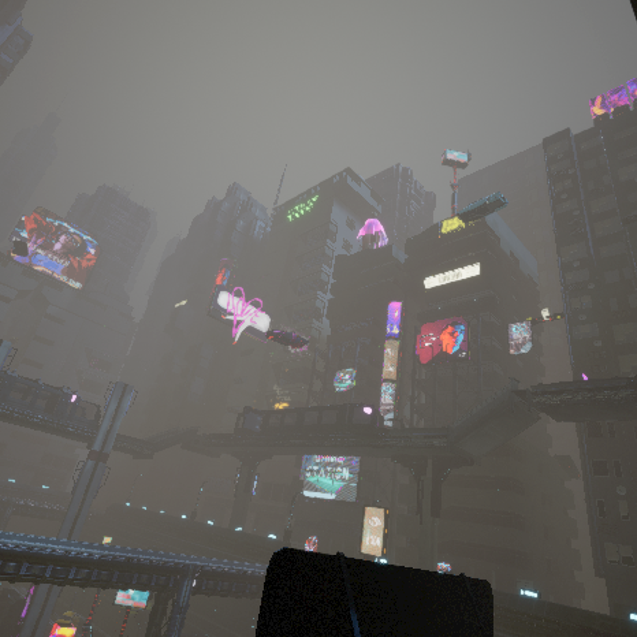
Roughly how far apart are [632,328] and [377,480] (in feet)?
105

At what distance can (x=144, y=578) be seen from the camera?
28.8 meters

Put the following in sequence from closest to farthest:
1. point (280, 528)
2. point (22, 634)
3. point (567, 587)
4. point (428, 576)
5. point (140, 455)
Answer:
point (428, 576)
point (22, 634)
point (567, 587)
point (140, 455)
point (280, 528)

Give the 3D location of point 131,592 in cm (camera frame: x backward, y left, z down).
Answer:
(-3557, 1488, 2154)

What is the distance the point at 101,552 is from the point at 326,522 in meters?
33.9

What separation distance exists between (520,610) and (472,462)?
35.7 feet

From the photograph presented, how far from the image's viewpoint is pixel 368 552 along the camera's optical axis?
1563 inches

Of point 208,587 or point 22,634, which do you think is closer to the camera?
point 208,587

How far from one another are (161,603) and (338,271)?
169 ft

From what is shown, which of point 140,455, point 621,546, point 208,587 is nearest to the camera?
point 208,587

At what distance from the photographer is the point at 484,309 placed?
51.5 meters

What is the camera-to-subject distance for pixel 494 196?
39613mm

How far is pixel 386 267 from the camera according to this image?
213ft

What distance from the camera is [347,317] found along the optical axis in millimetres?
67685

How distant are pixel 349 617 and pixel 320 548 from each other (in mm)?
50241

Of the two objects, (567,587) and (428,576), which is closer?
(428,576)

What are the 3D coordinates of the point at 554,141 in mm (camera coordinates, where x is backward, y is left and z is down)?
(-52501, -28221, -21493)

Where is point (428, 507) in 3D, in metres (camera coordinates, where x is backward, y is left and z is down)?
(-38.31, -9.13, 15.70)

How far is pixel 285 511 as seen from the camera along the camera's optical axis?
65.2 m

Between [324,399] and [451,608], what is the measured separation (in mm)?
53662

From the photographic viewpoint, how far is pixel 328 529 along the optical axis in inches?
2165

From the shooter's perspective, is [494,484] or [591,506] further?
[494,484]

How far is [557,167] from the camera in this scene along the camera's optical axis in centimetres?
5090
